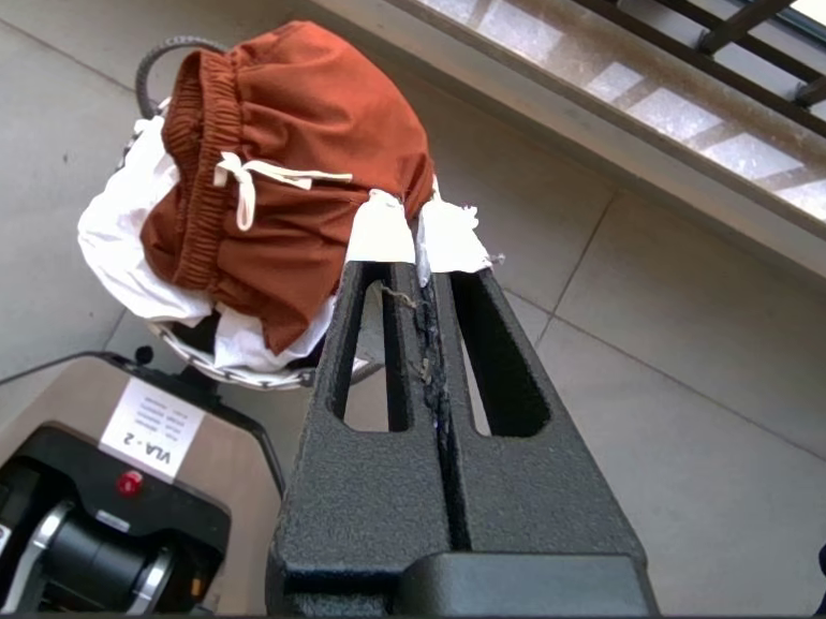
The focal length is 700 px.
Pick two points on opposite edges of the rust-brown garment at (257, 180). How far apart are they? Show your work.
Actual span ≈ 31.6 cm
Edges: (164, 278), (370, 64)
Apparent span = √((370 - 164)² + (278 - 64)²) = 297 px
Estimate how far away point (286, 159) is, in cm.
66.6
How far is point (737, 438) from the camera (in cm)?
113.5
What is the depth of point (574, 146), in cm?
109.7
